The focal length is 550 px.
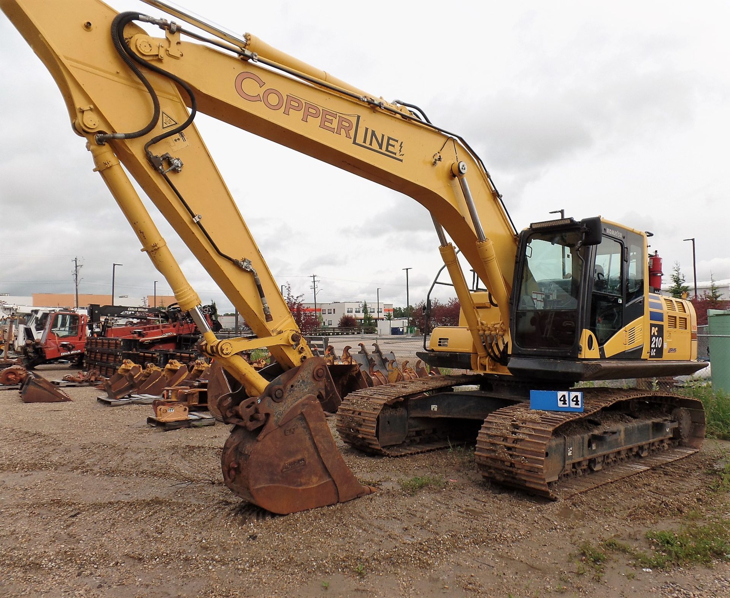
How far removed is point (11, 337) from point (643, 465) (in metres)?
26.0

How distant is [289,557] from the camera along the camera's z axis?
3.68 metres

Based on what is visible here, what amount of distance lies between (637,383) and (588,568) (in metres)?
6.63

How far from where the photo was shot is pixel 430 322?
1169 cm

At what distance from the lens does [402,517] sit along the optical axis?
4453mm

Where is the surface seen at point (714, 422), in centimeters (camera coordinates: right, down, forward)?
(530, 187, 829)

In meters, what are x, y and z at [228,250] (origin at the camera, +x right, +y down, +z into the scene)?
(-1.09, -0.39, 4.37)

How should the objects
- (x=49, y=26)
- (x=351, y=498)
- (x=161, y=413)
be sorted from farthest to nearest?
1. (x=161, y=413)
2. (x=351, y=498)
3. (x=49, y=26)

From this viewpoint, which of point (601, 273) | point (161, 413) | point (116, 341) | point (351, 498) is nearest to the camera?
point (351, 498)

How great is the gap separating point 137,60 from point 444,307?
40.9 m

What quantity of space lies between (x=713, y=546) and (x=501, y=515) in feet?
4.98

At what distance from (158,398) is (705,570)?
9.50 meters

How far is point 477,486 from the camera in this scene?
5387mm

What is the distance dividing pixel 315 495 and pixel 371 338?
25.6 meters

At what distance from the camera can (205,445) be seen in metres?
7.12

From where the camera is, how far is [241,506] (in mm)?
4523

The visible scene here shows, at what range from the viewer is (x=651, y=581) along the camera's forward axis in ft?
11.5

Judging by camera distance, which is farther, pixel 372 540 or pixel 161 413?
pixel 161 413

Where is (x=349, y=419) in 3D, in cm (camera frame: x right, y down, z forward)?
(-18, 143, 649)

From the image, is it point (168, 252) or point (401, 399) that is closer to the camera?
point (168, 252)

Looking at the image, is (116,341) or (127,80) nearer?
(127,80)

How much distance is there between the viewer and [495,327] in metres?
6.41

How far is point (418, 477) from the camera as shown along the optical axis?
218 inches
